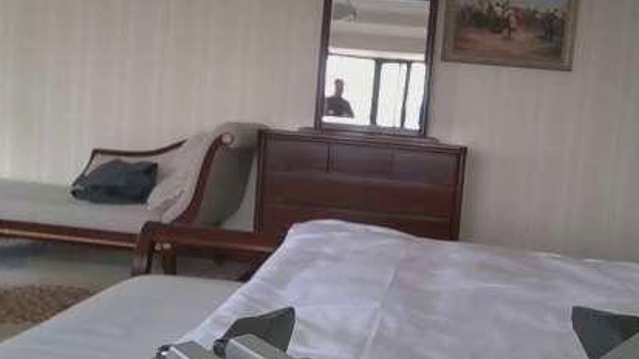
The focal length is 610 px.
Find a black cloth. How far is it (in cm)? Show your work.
Position in the image: (123, 183)
Endpoints: (75, 181), (155, 181)
Apparent size = 155 - 75 = 80 px
True size: about 43.3 cm
Distance from the camera = focal length * true size / apparent size = 610 * 43.3 / 80 = 330.2 cm
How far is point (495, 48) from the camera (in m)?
3.717
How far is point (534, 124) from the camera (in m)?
3.756
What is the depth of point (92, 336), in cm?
130.0
